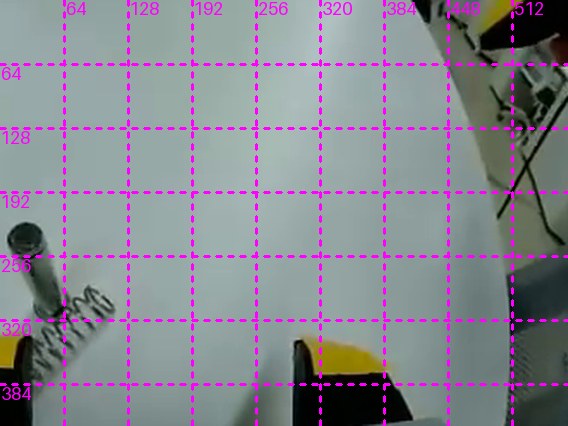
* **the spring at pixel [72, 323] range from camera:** 0.125 metres
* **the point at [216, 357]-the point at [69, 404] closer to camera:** the point at [69, 404]
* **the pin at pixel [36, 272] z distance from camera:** 0.093 metres
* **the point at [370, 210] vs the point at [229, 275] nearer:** the point at [229, 275]
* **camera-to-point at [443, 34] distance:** 3.851 metres
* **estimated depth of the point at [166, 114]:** 0.217 metres
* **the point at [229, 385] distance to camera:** 0.138 metres
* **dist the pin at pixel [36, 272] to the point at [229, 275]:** 0.090 metres
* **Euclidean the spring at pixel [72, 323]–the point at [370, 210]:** 0.180 metres
